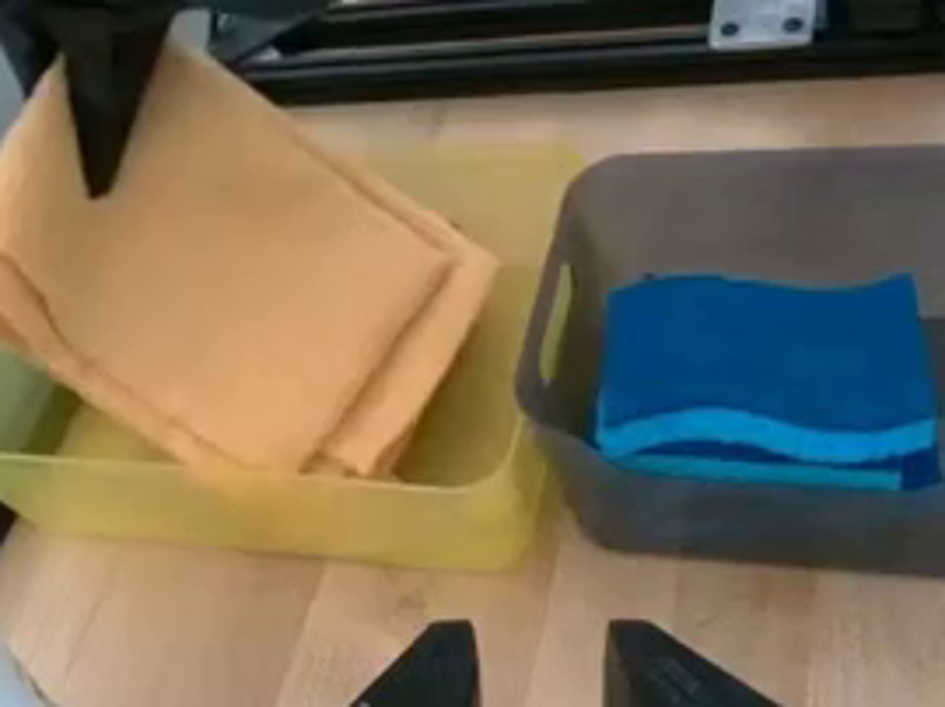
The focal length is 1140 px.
Prompt: How wide is the orange towel from the gripper's point of view? No need to be exact. Reply in plain English.
Response: The true width of the orange towel is 0.18 m.

Prompt: Depth estimate for the yellow tray, please. No need to be exact. Reply in plain English.
Response: Along the camera's viewing axis, the yellow tray is 0.40 m out.

Prompt: What's the z-distance of the orange towel from the camera? No need to be exact. Reply in plain English.
Response: The orange towel has a depth from the camera of 0.44 m.

